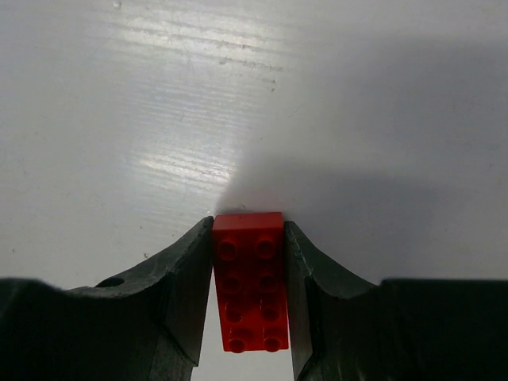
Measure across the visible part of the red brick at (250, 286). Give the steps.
Physical span: about 6.7 cm
Endpoints: (247, 214), (253, 350)
Apparent span = sqrt((253 - 247)^2 + (350 - 214)^2) = 136 px
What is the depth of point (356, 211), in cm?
13.9
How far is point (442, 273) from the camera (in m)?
0.14
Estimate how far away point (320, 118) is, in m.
0.13
